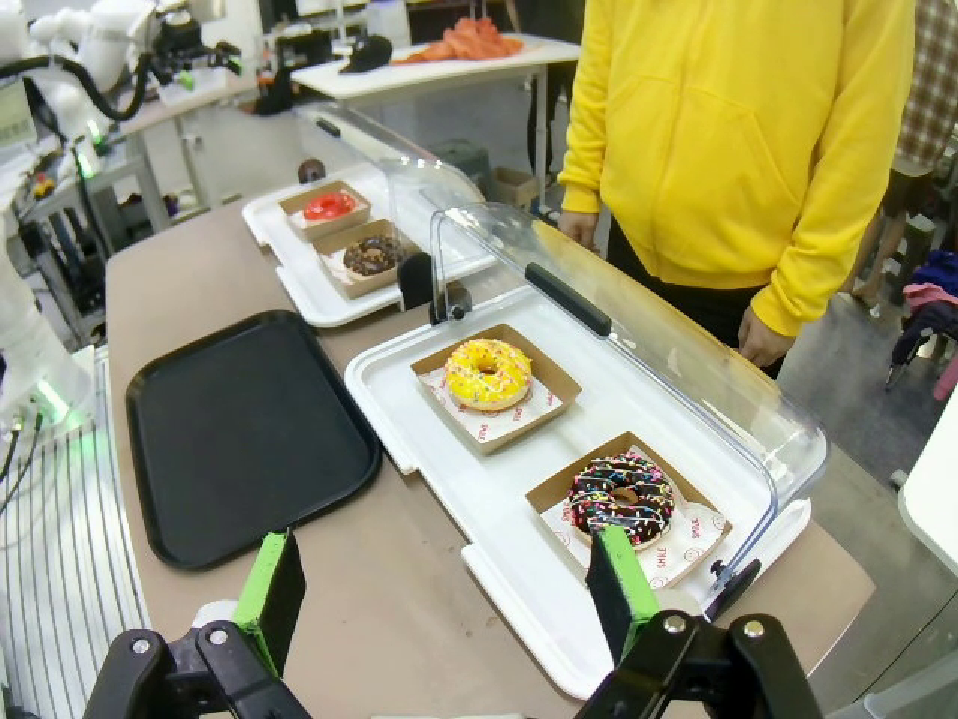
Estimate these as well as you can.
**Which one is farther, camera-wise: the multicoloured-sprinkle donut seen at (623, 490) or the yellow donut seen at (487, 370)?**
The yellow donut

